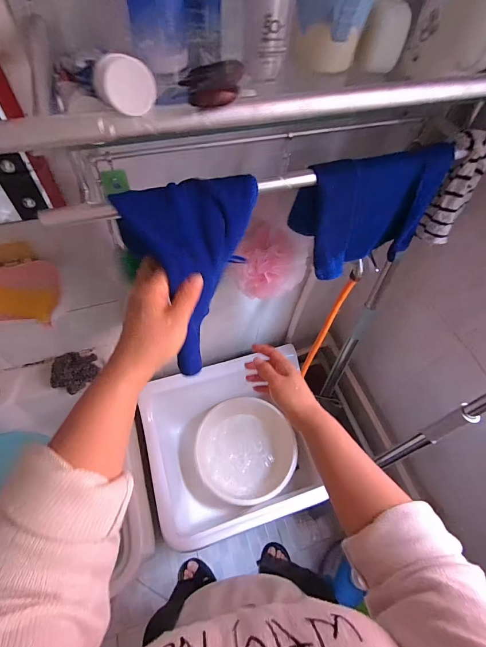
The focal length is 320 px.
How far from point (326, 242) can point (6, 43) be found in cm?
41.3

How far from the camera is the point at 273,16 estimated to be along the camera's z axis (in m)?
0.287

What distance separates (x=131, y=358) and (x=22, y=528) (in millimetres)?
141

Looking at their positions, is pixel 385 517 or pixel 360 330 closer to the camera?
pixel 385 517

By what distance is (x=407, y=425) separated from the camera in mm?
885

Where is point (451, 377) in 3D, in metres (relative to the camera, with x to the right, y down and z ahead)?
(0.466, 0.120, 0.713)

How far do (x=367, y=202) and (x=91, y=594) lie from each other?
1.699 feet

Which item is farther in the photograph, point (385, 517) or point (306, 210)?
point (306, 210)

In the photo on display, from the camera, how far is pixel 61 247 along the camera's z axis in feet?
1.680

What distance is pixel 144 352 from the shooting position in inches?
11.22

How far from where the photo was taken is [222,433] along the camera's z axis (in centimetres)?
109.9

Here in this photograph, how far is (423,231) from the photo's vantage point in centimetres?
52.0

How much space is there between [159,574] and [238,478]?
17.78 inches

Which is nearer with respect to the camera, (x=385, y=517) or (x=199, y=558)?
(x=385, y=517)

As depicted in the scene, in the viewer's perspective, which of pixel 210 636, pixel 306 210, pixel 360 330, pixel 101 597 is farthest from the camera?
pixel 360 330

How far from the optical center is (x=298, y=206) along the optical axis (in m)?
0.439

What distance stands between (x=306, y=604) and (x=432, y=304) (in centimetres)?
65.1

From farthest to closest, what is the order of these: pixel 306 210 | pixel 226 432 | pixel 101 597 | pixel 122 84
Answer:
pixel 226 432, pixel 306 210, pixel 101 597, pixel 122 84

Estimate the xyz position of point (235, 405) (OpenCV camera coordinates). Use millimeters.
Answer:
(-28, 293, 1147)

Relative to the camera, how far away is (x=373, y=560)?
33.8 cm

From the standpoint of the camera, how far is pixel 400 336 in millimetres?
860

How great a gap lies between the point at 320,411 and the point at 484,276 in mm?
468

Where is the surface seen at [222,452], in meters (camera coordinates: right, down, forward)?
(-0.068, 0.434, 1.072)
